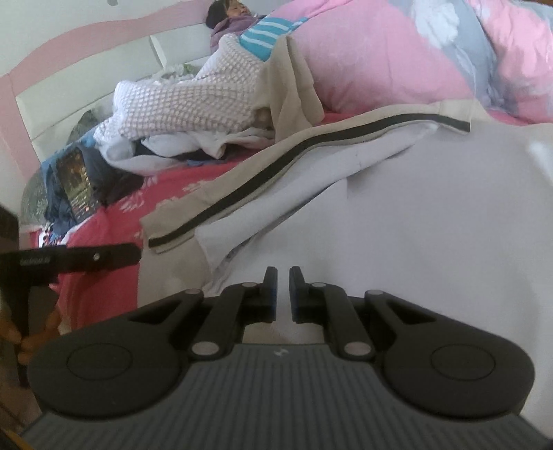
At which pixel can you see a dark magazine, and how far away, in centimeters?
[75,180], 40.0 centimeters

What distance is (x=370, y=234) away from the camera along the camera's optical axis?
0.623 ft

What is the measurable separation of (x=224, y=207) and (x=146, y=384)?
232 millimetres

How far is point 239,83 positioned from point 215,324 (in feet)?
1.553

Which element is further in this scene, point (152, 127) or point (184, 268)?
point (152, 127)

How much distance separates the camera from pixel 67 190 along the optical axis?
0.393 m

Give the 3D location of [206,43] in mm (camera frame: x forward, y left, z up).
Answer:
(1030, 372, 879)

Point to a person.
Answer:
[231, 17]

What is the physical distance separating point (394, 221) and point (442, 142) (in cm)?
17.0

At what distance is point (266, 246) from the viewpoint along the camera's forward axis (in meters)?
0.203

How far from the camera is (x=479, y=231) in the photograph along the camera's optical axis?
15.8 cm

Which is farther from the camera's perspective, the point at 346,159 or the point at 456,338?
the point at 346,159

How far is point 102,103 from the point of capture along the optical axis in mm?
718

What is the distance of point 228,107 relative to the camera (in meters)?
0.411

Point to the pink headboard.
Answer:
(68, 45)

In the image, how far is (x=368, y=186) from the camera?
0.794 feet

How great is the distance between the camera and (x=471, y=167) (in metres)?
0.223

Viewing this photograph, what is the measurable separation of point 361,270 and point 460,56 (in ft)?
1.335

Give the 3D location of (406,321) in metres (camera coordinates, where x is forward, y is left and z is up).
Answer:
(0.074, -0.042, -0.034)

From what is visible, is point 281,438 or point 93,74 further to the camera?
point 93,74
